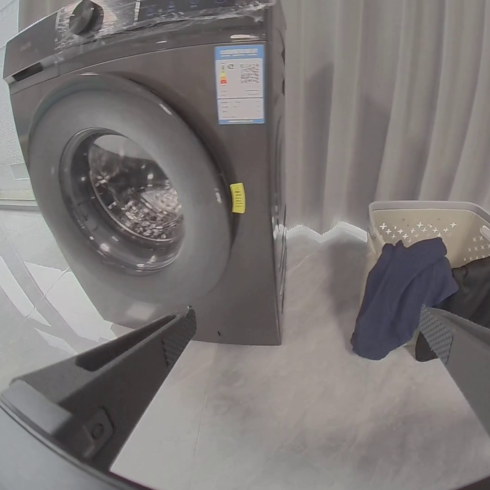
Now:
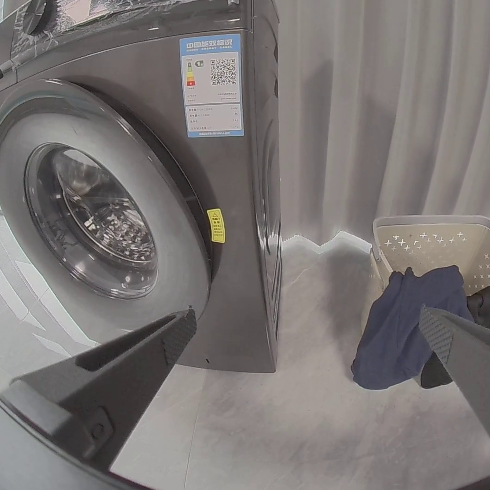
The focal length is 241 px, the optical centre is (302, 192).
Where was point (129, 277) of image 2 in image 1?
[152, 254]
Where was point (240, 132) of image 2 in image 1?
[261, 121]
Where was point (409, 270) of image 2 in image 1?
[399, 243]
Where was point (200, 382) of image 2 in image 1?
[211, 355]
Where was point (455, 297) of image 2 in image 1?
[440, 265]
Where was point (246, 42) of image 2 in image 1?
[268, 51]
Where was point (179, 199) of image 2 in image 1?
[212, 173]
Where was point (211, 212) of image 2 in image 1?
[234, 186]
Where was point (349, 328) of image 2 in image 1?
[349, 306]
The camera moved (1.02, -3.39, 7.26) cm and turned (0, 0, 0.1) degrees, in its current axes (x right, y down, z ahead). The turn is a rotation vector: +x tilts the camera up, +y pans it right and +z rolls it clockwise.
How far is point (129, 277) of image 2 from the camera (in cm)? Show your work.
Same point in image 1: (152, 254)
Lens distortion: too large to triangulate
Depth ≈ 40.2 cm
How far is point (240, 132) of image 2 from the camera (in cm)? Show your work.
Same point in image 1: (261, 121)
Lens distortion: small
With the camera's turn undone = (261, 121) rotated by (0, 0, -0.1) degrees = (261, 121)
Shift in x = 261 − 240 = 21 px
Pixels from centre = 261 − 302 = -41 px
Depth = (focal length × move right − pixels from centre × move ahead) / shift = (241 × 1.02 − (-41) × 7.26) / 21 = (245.82 − (-297.66)) / 21 = 543.48 / 21 = 25.9 cm
